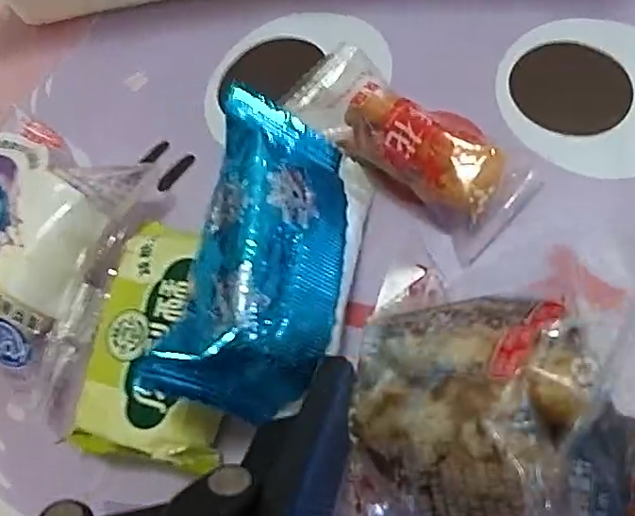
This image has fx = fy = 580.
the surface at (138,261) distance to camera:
156 mm
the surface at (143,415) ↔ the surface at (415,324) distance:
72 mm
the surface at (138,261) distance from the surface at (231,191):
41 mm
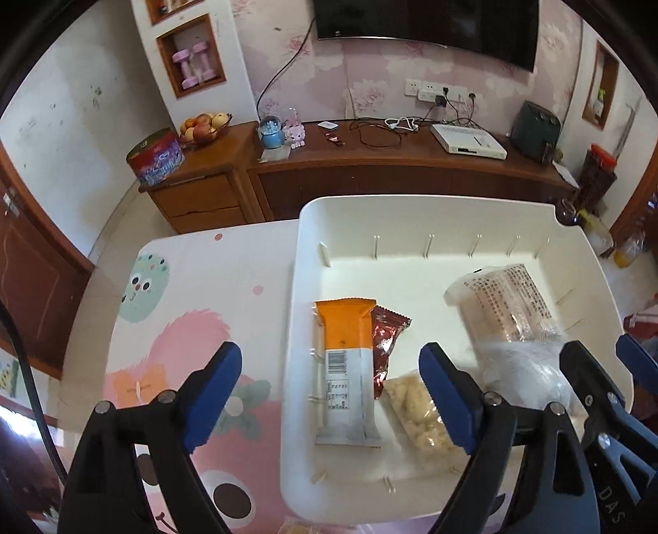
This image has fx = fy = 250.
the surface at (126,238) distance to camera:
1432 mm
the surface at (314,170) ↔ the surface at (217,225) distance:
508 mm
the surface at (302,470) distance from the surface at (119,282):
1702 mm
